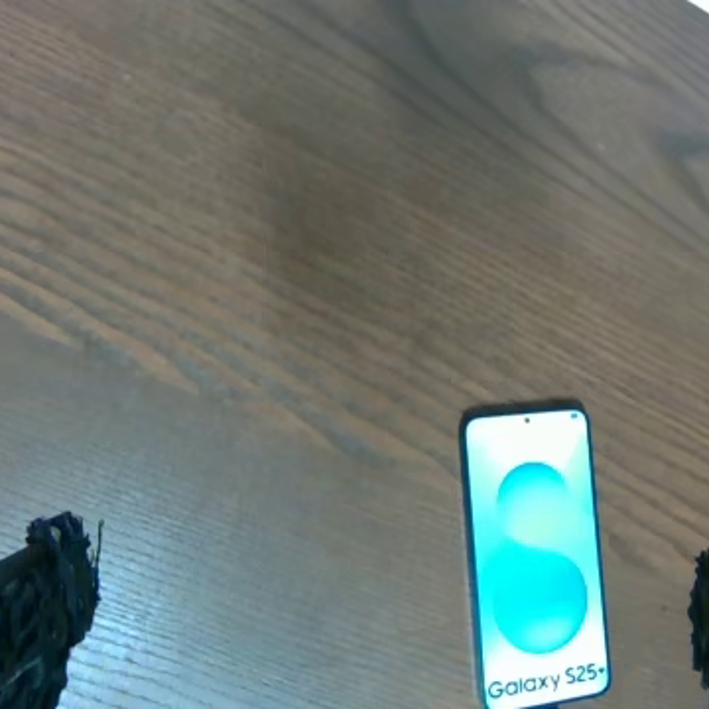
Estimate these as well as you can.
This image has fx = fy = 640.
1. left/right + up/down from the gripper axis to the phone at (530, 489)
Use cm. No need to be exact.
The gripper should go 8 centimetres to the right and 15 centimetres down.
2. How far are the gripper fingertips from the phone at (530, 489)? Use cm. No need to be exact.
The gap is 27 centimetres.
